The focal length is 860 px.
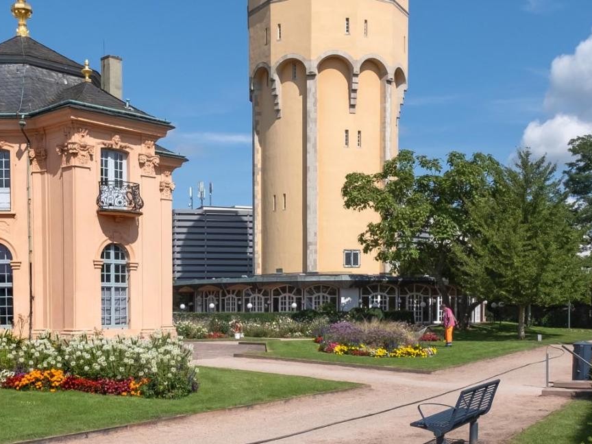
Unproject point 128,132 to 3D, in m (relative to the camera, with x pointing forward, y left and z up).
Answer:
(23.31, 4.61, 2.45)

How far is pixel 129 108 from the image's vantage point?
77.2 feet

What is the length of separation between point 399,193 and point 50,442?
101 ft

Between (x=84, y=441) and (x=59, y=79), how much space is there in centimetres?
1618

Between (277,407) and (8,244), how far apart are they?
11113mm

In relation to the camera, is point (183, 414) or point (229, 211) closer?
point (183, 414)

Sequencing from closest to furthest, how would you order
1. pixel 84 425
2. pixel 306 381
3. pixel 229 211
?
pixel 84 425, pixel 306 381, pixel 229 211

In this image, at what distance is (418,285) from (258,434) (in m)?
32.4

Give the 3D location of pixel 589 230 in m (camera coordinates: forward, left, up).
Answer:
(55.37, -18.13, -0.53)

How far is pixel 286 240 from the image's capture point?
161 ft

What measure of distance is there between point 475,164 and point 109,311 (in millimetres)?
22098

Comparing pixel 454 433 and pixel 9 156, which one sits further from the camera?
pixel 9 156

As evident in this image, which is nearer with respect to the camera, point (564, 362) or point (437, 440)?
point (437, 440)

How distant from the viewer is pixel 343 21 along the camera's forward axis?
48.5 metres

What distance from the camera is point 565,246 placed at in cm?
3592

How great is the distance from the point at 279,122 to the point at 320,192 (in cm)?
468

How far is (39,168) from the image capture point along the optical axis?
2314 centimetres

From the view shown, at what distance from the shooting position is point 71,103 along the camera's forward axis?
21.7m

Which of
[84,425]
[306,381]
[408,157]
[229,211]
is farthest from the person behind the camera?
[229,211]

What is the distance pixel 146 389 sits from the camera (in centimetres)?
1526

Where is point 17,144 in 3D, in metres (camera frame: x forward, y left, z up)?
(23.18, 7.68, 2.12)

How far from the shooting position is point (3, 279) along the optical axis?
2326 centimetres

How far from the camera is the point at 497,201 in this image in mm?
37195
